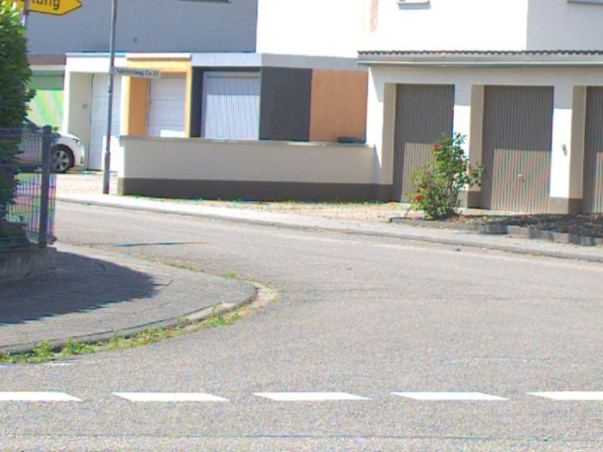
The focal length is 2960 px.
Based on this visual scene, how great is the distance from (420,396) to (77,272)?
408 inches

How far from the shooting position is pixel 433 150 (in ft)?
174

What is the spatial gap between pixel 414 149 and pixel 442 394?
37.8m

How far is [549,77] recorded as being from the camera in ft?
162

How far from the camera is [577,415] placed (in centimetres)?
1458

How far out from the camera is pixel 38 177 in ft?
81.2

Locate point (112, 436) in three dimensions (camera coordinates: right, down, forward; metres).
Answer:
(-0.82, 0.90, 12.86)

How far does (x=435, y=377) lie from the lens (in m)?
16.8

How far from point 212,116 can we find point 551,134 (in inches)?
477

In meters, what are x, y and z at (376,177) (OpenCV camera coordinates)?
(1.35, -0.87, 53.32)

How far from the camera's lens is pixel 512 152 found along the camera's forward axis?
5093cm

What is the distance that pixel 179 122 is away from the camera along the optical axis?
62052mm

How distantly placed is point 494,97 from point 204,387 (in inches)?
1396

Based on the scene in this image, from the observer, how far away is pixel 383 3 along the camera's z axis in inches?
2573

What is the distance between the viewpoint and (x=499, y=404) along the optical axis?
586 inches

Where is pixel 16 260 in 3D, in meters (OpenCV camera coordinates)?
(-2.32, 0.27, 24.18)
